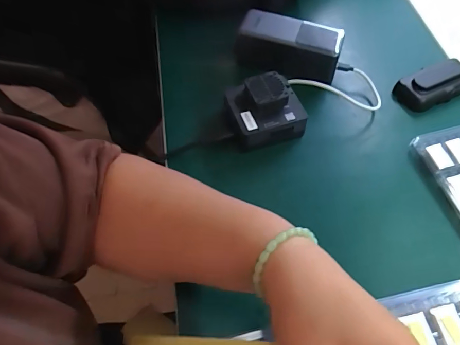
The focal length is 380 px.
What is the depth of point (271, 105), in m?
0.408
